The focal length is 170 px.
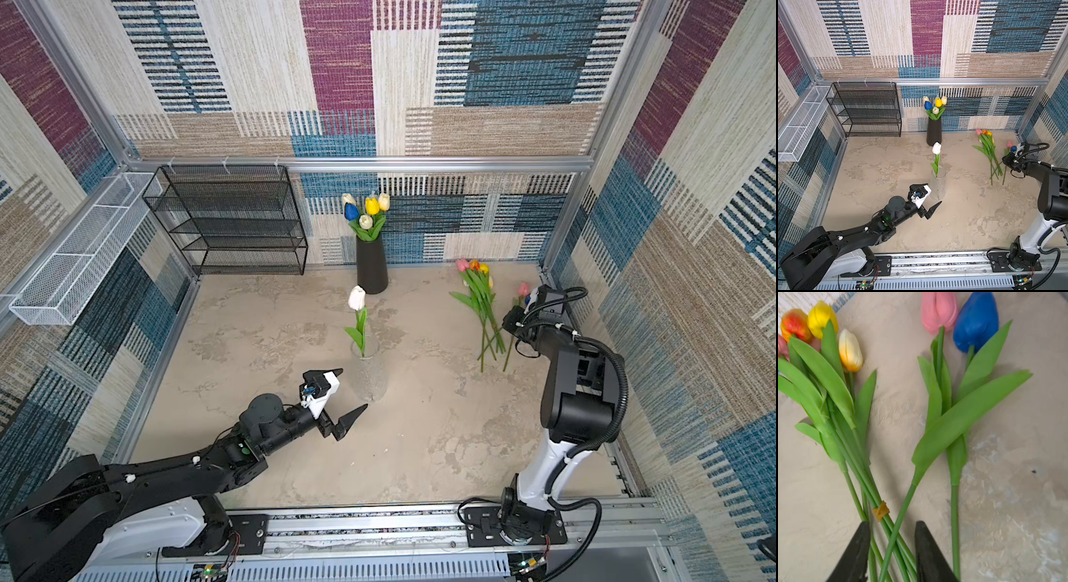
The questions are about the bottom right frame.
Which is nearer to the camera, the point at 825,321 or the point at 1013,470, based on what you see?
the point at 1013,470

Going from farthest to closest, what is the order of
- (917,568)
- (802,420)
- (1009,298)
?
(802,420)
(1009,298)
(917,568)

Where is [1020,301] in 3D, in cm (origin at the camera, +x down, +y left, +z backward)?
(-10.8, -8.0, -16.2)

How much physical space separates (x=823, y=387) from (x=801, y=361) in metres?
0.041

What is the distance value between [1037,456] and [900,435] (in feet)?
0.359

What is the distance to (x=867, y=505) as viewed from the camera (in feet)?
0.542

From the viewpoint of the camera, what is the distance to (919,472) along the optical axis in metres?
0.131

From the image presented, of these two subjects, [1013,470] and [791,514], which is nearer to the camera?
[1013,470]

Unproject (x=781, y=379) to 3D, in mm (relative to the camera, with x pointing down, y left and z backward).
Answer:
(-60, 159, -164)

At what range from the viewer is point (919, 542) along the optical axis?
0.081 m

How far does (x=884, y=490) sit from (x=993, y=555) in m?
0.098

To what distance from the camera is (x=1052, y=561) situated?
12.6 centimetres

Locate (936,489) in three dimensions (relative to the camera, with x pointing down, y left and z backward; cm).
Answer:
(4.3, -1.0, -15.3)

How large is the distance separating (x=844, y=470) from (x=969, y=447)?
125 millimetres

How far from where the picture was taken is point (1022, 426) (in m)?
0.144

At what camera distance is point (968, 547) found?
13.9cm

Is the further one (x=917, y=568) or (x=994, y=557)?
(x=994, y=557)

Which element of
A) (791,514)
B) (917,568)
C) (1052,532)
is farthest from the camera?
(791,514)

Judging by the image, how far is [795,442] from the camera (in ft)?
0.713

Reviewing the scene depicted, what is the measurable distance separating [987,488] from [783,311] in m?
0.355

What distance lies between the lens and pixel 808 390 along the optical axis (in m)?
0.148

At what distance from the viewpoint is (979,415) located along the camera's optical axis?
12.9 centimetres

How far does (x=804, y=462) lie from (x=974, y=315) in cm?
24.1
